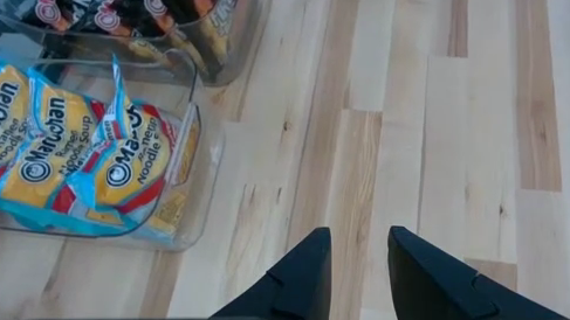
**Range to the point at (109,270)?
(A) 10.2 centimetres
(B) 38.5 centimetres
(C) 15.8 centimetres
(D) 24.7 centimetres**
B

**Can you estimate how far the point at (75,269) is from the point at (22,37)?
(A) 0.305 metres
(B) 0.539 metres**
A

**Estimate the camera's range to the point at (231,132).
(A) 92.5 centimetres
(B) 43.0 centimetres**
B

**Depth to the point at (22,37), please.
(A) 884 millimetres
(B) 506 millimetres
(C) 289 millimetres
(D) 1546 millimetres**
B

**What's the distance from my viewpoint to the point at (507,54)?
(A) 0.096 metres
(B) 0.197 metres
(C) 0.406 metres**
C

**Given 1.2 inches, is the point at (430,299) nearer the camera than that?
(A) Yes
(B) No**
B

